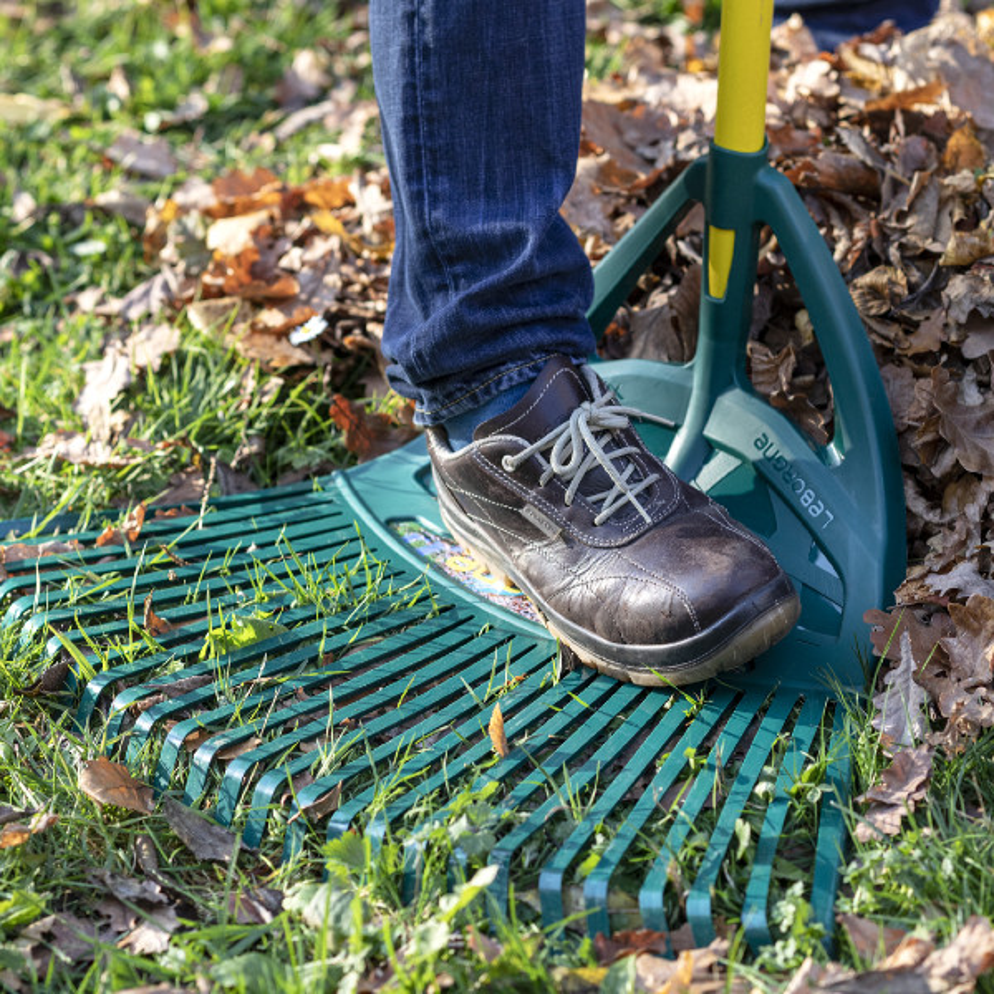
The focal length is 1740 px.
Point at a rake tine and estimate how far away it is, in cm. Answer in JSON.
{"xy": [776, 824], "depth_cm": 104.1}
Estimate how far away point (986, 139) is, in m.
1.442
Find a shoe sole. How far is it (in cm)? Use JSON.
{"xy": [658, 658], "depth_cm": 114.3}
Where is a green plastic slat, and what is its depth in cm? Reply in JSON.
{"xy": [289, 688], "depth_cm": 117.1}
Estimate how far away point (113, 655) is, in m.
1.200
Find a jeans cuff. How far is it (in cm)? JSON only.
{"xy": [484, 390], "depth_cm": 120.6}
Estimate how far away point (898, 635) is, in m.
1.140
